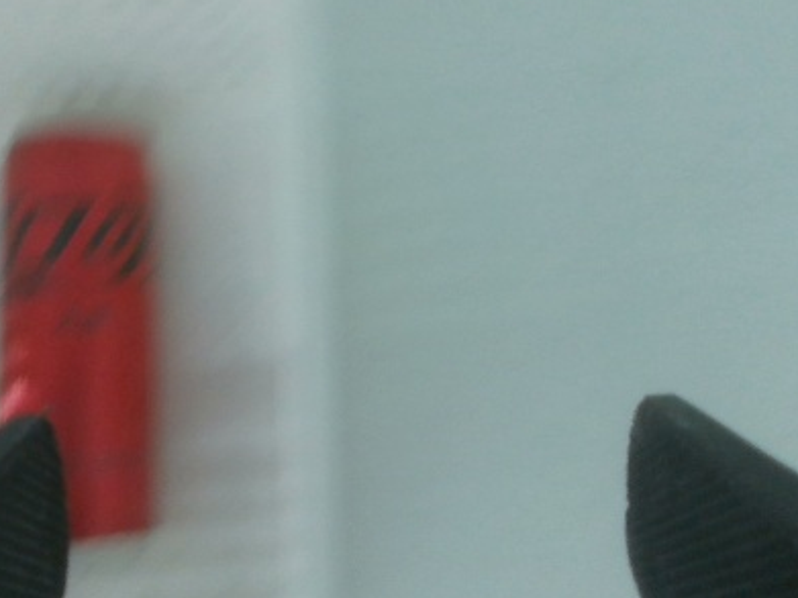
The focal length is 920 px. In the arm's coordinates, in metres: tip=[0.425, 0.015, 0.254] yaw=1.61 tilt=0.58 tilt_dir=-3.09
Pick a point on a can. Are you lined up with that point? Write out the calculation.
Can: pixel (82, 350)
Going straight down, the gripper lands at: (344, 452)
Error right in the picture ≈ -0.080 m
Error up in the picture ≈ 0.035 m
Picture right, in the arm's axes = (cos(yaw), sin(yaw)) = (cos(1.61), sin(1.61)) = (-0.039, 0.999)
Picture up, in the arm's axes = (-sin(yaw), cos(yaw)) = (-0.999, -0.039)
Move = error right × picture right + error up × picture up = -0.080 × (-0.039, 0.999) + 0.035 × (-0.999, -0.039) = (-0.032, -0.081) m
Goal = tip + move = (0.425, 0.015) + (-0.032, -0.081) = (0.393, -0.066) m
Length of the move = √((-0.032)² + (-0.081)²) = 0.087 m
Lined up (within 0.02 m)? 0.087 ≥ 0.02, so no
